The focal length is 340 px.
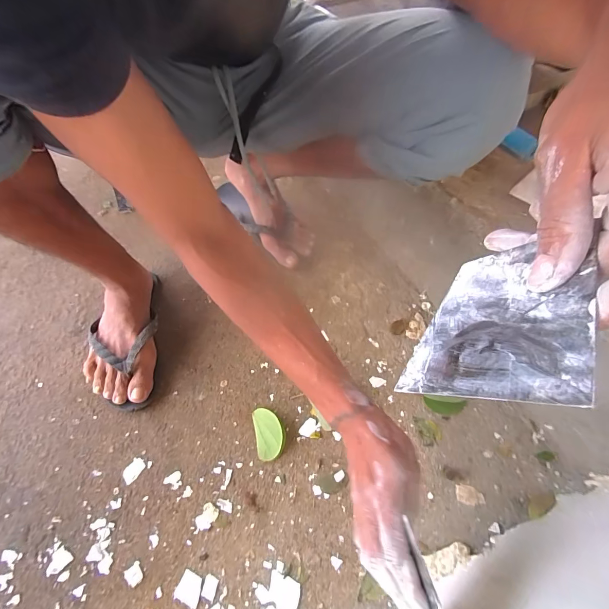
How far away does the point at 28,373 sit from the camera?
19.23 inches

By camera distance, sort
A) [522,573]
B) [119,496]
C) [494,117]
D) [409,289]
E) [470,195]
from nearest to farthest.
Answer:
1. [494,117]
2. [522,573]
3. [119,496]
4. [470,195]
5. [409,289]

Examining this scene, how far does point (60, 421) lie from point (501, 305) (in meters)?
0.546

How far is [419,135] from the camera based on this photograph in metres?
0.317

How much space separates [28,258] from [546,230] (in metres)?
0.760

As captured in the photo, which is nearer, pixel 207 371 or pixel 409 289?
pixel 207 371

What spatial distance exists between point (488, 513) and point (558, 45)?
1.524 feet

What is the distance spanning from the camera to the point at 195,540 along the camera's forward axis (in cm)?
38.4

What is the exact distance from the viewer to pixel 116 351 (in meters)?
0.472

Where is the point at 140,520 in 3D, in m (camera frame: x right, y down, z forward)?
(-0.200, 0.265, 0.392)

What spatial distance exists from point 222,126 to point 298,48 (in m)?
0.123

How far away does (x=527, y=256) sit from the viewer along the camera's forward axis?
18.7 centimetres

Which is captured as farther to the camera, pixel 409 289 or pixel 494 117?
pixel 409 289

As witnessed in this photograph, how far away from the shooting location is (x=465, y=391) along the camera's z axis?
16.3cm

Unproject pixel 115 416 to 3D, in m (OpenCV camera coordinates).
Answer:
(-0.266, 0.160, 0.460)

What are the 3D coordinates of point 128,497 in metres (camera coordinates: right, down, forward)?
(-0.222, 0.243, 0.405)

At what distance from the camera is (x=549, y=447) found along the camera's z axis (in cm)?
44.7

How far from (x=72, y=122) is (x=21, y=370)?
449 mm

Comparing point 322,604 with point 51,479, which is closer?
point 322,604

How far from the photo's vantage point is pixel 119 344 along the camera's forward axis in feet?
1.550

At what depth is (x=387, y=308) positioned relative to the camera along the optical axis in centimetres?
57.0

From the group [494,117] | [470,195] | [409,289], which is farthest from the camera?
[409,289]

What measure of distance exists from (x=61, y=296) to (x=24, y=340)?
0.088 meters
